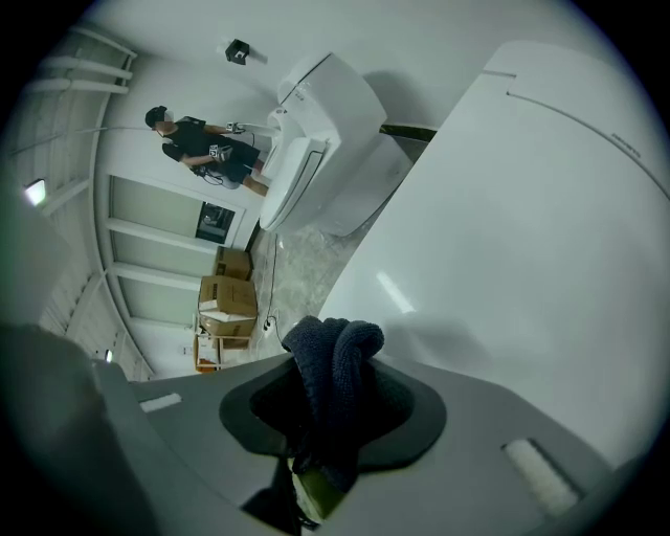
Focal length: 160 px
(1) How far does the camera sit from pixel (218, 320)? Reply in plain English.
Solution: Pixel (218, 320) appears at a camera distance of 140.4 centimetres.
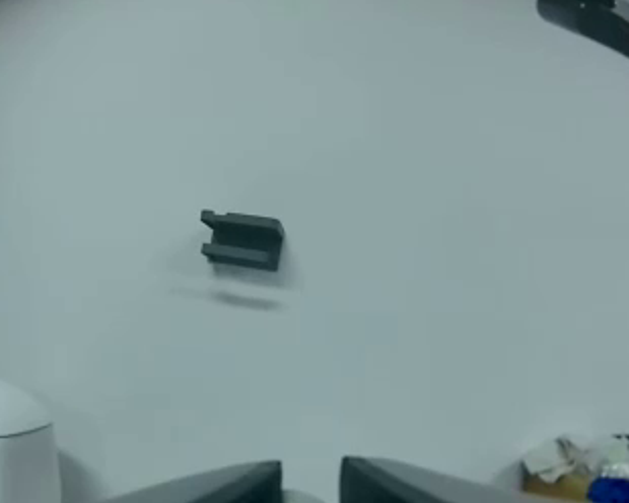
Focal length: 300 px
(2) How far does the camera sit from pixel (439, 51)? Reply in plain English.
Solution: Pixel (439, 51) appears at a camera distance of 81.9 centimetres.
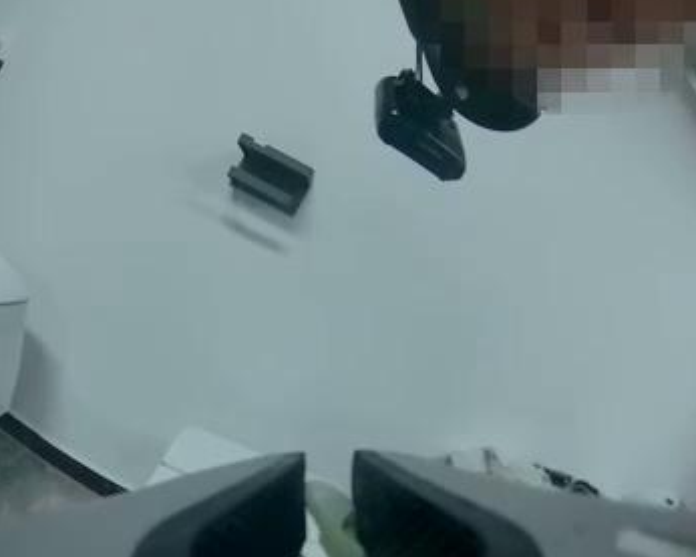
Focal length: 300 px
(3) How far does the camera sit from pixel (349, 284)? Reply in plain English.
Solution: Pixel (349, 284) appears at a camera distance of 72.6 centimetres.
